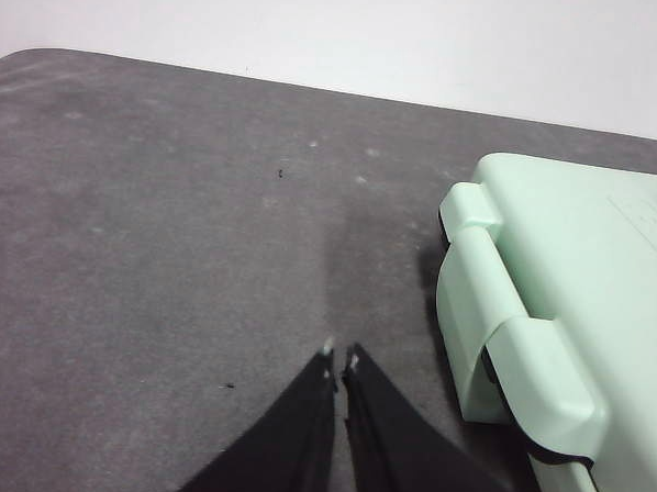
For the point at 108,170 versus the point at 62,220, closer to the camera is the point at 62,220.
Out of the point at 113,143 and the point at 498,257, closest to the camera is the point at 498,257.
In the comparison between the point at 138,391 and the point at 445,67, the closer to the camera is the point at 138,391.
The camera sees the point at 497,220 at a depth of 0.279 meters.
